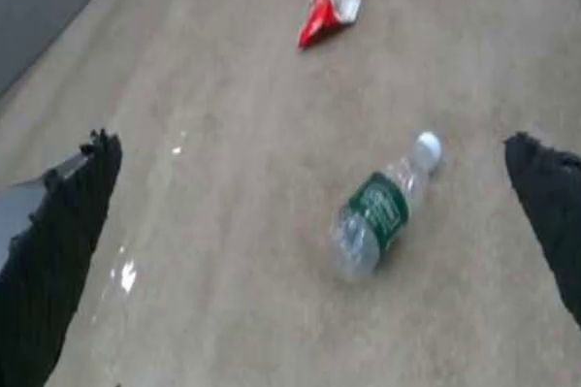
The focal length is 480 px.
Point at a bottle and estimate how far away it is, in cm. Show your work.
Location: (379, 209)
Opposite edges: (339, 266), (431, 133)
Size in the image = sqrt((431 - 339)^2 + (266 - 133)^2) = 162 px
Physical size ≈ 17.7 cm
Distance = focal length * physical size / size in the image = 480 * 17.7 / 162 = 52.4 cm
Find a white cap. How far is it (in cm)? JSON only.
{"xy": [428, 148], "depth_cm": 57.2}
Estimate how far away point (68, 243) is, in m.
0.097
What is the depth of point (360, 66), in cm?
76.0
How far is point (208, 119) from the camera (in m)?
0.796
